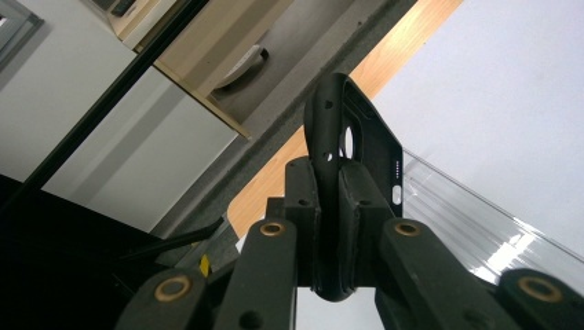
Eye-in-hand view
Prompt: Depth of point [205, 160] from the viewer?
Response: Roughly 1531mm.

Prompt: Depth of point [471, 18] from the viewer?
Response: Roughly 405mm.

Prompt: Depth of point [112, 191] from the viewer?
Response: Roughly 1361mm.

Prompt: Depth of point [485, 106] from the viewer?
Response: Roughly 338mm.

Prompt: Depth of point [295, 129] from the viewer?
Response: Roughly 1444mm.

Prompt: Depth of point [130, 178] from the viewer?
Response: Roughly 1367mm.

